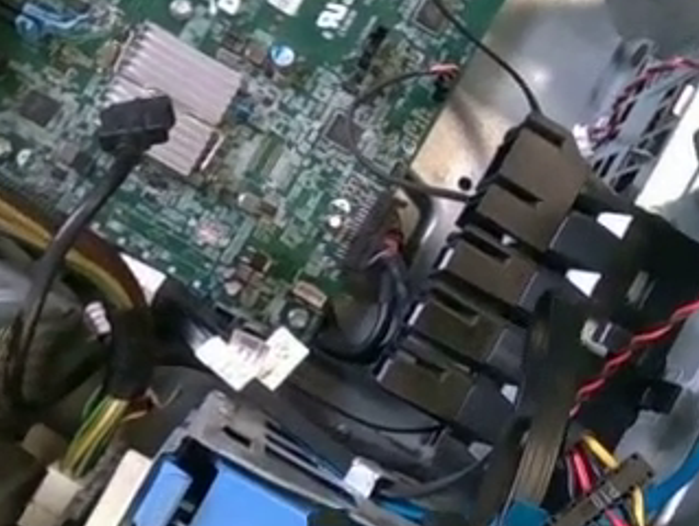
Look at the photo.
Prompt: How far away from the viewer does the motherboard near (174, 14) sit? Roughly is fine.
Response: Approximately 34 centimeters

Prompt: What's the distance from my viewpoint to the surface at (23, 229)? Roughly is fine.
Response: Approximately 25 centimeters

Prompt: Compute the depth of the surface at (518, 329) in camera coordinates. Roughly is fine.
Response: Approximately 27 centimeters

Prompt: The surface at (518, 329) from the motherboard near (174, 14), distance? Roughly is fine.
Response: Approximately 18 centimeters

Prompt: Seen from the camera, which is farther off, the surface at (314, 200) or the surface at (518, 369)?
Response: The surface at (314, 200)

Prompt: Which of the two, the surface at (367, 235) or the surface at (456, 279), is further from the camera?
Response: The surface at (367, 235)

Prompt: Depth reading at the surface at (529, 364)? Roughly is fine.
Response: Approximately 20 centimeters

